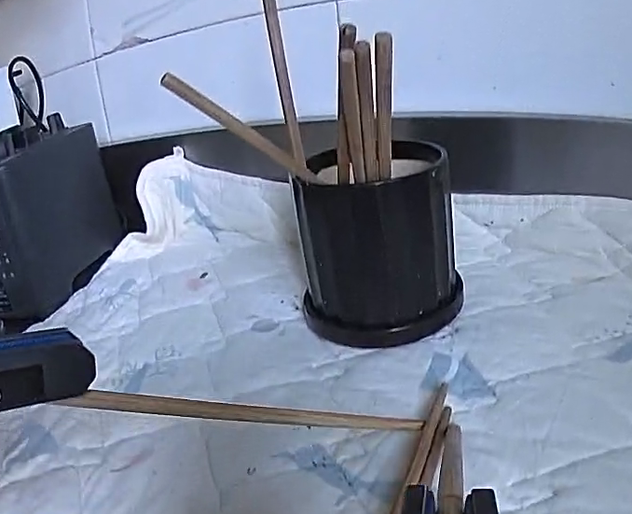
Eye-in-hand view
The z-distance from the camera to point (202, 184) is twenty-three inches.
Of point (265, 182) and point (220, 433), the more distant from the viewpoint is point (265, 182).
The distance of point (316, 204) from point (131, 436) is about seven inches.
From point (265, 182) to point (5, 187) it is ten inches.
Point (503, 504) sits nine inches from the camera.
